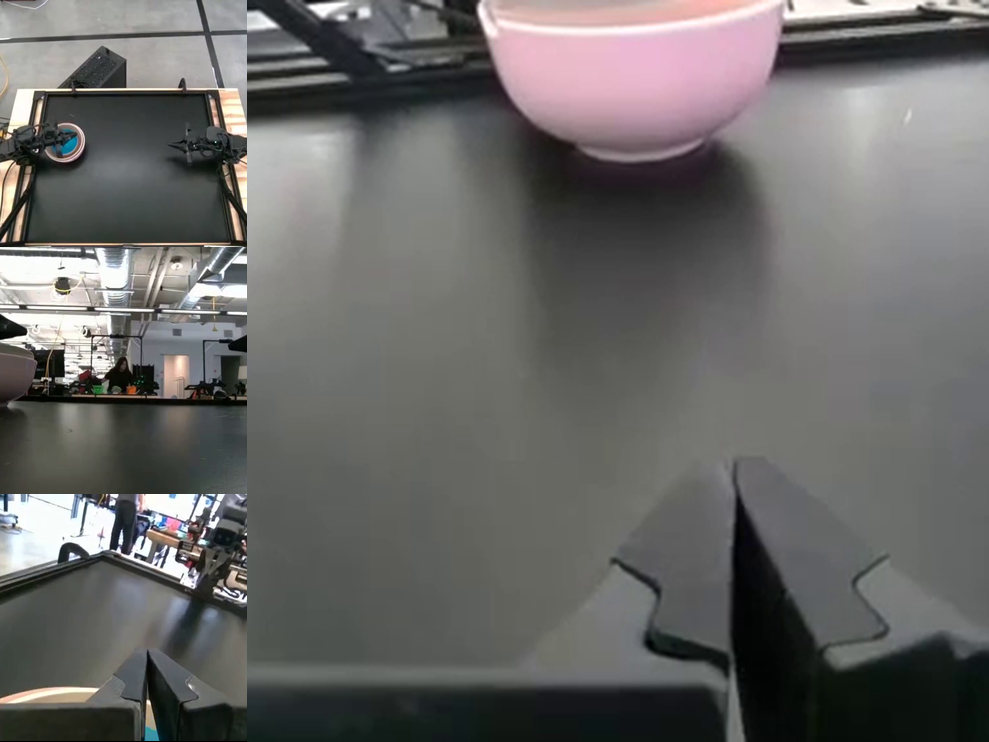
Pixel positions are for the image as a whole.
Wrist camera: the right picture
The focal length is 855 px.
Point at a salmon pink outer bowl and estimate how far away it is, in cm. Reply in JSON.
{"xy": [633, 71], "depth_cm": 44.5}
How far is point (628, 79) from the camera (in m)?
0.447
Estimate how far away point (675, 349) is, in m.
0.340
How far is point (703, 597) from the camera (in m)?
0.069
